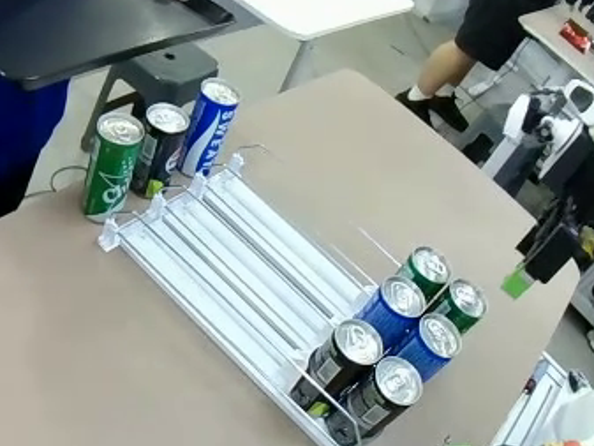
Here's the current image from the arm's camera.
**Ignore everything else; how wide is the blue can seen at [432, 346]? Measure in cm. Just the number.**
5.9

**distance camera the tray seen at [29, 20]
Measure in cm. Just the number.**
67.5

**distance camera the blue can seen at [432, 346]
Measure in cm. Just the number.**
60.9

